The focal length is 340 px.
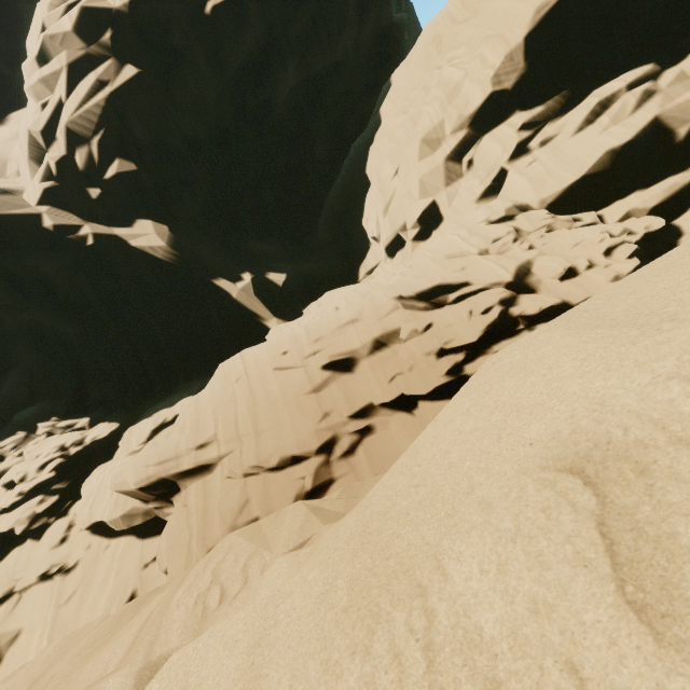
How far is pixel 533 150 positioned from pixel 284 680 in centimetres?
1617

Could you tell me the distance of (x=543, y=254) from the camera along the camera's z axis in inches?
435

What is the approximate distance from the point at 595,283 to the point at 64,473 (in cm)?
2190

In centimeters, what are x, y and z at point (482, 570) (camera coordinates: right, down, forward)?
(26, 42, 64)

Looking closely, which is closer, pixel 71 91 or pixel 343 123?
pixel 71 91

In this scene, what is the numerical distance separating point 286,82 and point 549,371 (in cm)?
2935

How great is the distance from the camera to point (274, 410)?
39.8 feet

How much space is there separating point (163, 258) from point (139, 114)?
8.86m

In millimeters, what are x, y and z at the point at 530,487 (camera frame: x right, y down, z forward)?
(382, 293, 708)

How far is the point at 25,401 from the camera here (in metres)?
19.0

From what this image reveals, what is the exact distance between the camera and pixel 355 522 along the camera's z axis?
1093mm

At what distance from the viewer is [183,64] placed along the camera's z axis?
66.4 ft

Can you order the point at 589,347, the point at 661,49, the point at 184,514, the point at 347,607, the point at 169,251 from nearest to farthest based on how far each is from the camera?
the point at 347,607
the point at 589,347
the point at 184,514
the point at 661,49
the point at 169,251

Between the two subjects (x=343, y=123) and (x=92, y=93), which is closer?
(x=92, y=93)

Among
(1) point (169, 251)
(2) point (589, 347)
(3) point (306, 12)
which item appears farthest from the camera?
(3) point (306, 12)

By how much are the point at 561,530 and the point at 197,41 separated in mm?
28480

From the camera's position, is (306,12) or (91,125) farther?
(306,12)

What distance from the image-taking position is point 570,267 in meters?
9.98

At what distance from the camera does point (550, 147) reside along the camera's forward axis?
41.1ft

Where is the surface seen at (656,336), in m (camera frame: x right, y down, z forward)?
(0.74, -0.02, 0.82)

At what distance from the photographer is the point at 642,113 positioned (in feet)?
38.7

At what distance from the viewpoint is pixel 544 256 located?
1091 centimetres

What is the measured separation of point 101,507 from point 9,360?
1452 centimetres
